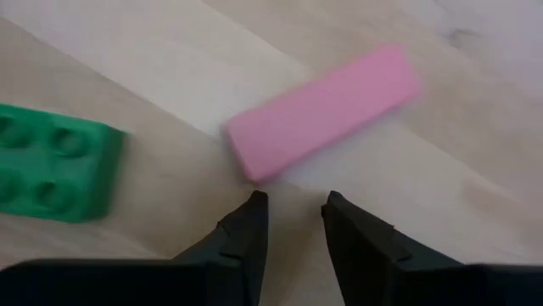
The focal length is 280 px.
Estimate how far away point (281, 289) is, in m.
0.103
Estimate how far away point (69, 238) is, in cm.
9.1
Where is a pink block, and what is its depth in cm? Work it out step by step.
Pixel: (311, 116)
Edge pixels: (311, 82), (337, 138)
Size in the image = sqrt((337 - 311)^2 + (138 - 82)^2) = 62 px
Actual size ≈ 2.3 cm
Distance from the camera = focal length * actual size / size in the image = 280 * 2.3 / 62 = 10.4 cm
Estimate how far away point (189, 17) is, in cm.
10.3
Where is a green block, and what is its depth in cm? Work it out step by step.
Pixel: (59, 149)
Edge pixels: (45, 217), (62, 116)
Size in the image = sqrt((62 - 45)^2 + (217 - 116)^2) = 102 px
Actual size ≈ 2.9 cm
Distance from the camera = focal length * actual size / size in the image = 280 * 2.9 / 102 = 8.0 cm
